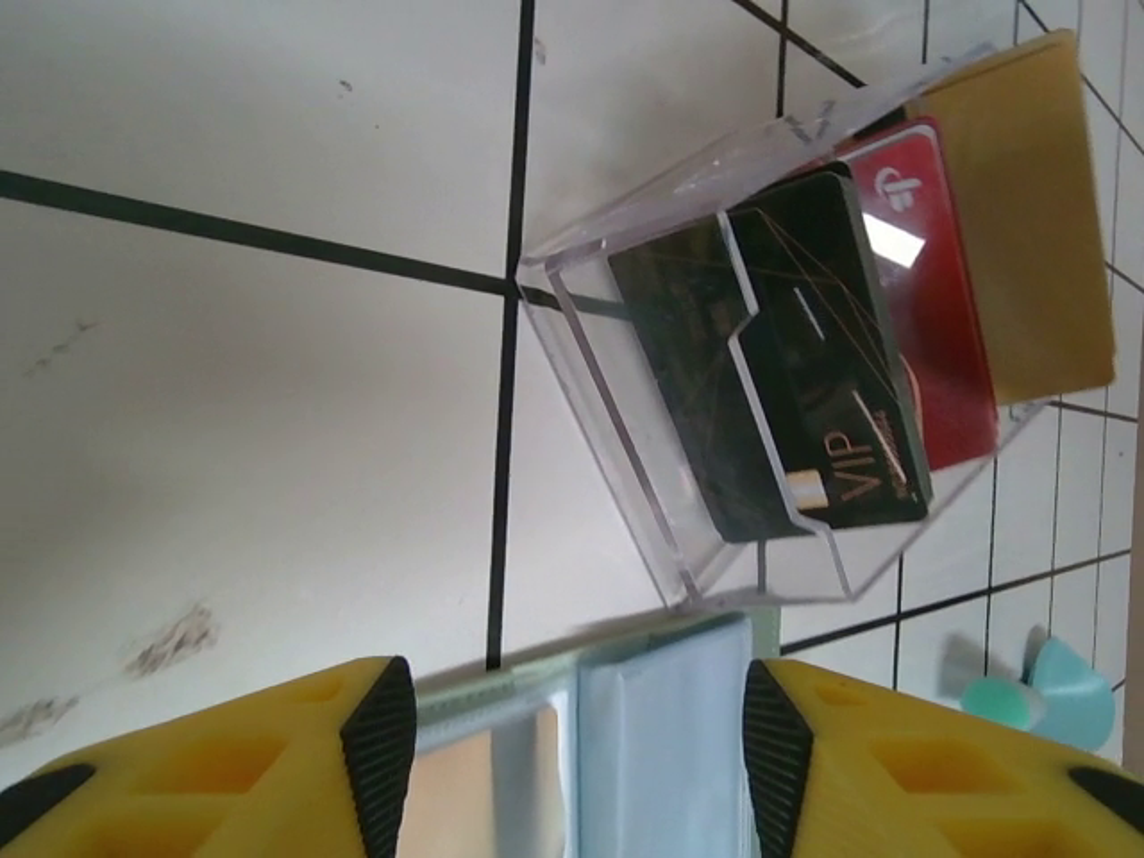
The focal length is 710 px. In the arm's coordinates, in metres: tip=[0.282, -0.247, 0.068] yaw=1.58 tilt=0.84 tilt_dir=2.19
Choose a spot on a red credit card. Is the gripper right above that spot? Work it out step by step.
Red credit card: pixel (900, 170)
Where the gripper would land: (369, 601)
Offset right in the image ≈ 0.100 m
Offset up in the image ≈ 0.093 m
Image right, in the arm's axes = (cos(yaw), sin(yaw)) = (cos(1.58), sin(1.58)) = (-0.009, 1.000)
Image up, in the arm's axes = (-sin(yaw), cos(yaw)) = (-1.000, -0.009)
Move = offset right × image right + offset up × image up = 0.100 × (-0.009, 1.000) + 0.093 × (-1.000, -0.009) = (-0.094, 0.099) m
New position = tip + move = (0.282, -0.247) + (-0.094, 0.099) = (0.188, -0.148) m
Distance to move = √((-0.094)² + 0.099²) = 0.137 m
Lined up (within 0.02 m)? 0.137 ≥ 0.02, so no
